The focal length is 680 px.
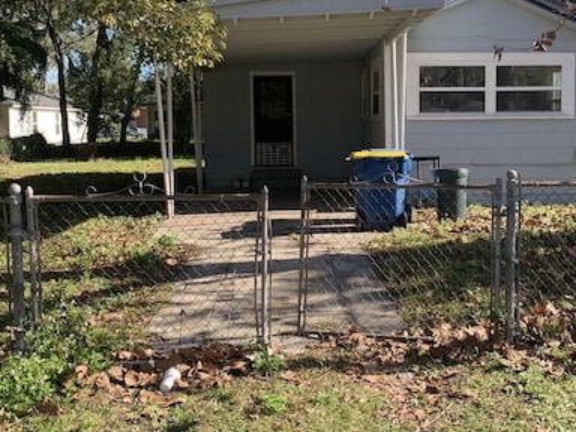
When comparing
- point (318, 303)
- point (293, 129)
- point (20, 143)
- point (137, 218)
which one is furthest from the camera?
point (20, 143)

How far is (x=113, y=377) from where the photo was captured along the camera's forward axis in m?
4.47

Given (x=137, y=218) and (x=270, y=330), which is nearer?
(x=270, y=330)

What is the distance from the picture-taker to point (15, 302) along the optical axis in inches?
176

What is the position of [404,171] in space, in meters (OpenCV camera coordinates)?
(1.56, -0.59, 9.03)

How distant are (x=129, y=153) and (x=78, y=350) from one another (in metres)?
26.6

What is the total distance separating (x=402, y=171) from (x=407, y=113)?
2312 millimetres

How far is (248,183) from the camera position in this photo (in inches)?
553

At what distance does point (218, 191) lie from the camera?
45.3 ft

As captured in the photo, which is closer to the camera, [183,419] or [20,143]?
[183,419]

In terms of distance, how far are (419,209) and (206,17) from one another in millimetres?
4164

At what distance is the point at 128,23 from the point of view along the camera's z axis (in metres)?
7.53

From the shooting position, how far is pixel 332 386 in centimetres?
421

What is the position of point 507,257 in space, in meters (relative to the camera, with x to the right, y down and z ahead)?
(1.48, 0.28, 4.51)

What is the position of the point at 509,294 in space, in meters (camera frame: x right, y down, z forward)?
(1.48, 0.53, 4.50)

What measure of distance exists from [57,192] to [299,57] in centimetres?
540

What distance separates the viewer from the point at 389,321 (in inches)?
207

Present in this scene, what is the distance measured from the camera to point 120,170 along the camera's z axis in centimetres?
2067

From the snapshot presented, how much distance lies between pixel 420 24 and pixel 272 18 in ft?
10.4

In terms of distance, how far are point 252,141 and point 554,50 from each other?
642 centimetres

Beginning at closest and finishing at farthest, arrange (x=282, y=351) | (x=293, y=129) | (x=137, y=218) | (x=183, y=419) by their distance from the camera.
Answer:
(x=183, y=419)
(x=282, y=351)
(x=137, y=218)
(x=293, y=129)

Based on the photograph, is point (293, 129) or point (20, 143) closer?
point (293, 129)

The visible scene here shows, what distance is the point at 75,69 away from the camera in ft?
119
